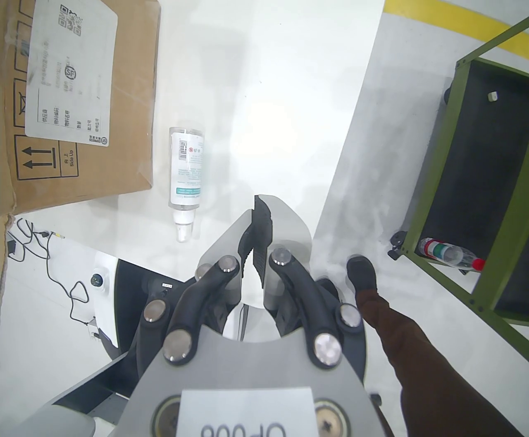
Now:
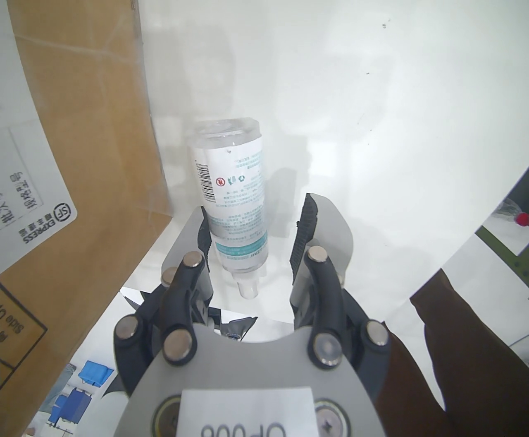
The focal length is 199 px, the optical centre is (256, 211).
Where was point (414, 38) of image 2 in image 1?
[258, 99]
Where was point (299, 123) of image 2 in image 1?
[216, 134]
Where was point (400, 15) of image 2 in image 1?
[250, 91]
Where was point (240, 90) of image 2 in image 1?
[191, 119]
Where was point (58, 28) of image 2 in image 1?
[124, 86]
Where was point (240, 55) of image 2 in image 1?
[192, 106]
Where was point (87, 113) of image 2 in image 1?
[125, 115]
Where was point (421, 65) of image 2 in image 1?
[263, 109]
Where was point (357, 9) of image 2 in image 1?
[234, 90]
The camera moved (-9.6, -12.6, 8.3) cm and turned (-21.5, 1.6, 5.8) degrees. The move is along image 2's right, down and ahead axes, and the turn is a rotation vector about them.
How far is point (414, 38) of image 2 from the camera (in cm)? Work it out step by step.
Same point in image 1: (258, 99)
Lens distortion: too large to triangulate
Depth ≈ 8.3 cm
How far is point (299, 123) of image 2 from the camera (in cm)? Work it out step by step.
Same point in image 1: (216, 134)
Lens distortion: small
With the camera's turn undone = (216, 134) rotated by (21.5, -1.6, -5.8) degrees = (185, 33)
Parallax in x = 185 - 299 = -114 px
Pixels from centre = 185 - 256 = -71 px
Depth = (focal length × move right - pixels from centre × move ahead) / parallax = (199 × (-9.6) - (-71) × 8.3) / (-114) = (-1910.4 - (-589.3)) / (-114) = -1321.1 / (-114) = 11.6 cm
